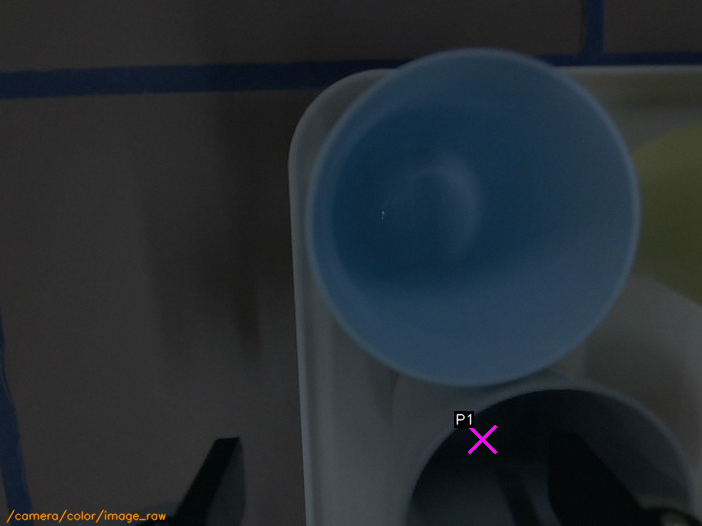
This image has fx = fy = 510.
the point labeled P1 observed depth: 8.2 inches
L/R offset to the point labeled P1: 1.6 inches to the right
